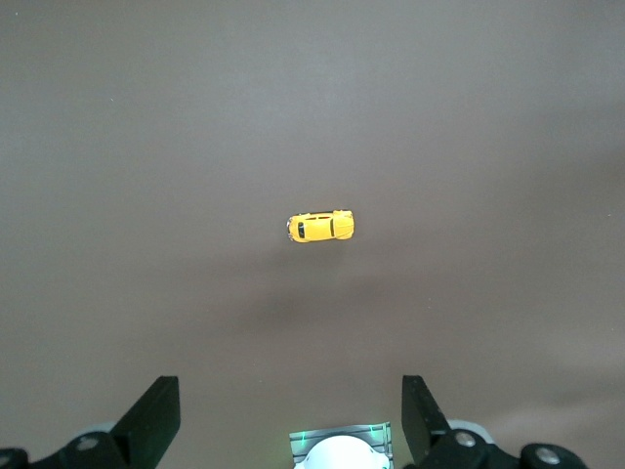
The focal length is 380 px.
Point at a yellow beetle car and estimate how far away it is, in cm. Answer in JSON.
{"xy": [317, 225], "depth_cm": 60.1}
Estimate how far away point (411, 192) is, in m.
0.628
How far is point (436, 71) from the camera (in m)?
0.588
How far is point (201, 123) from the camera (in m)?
0.592
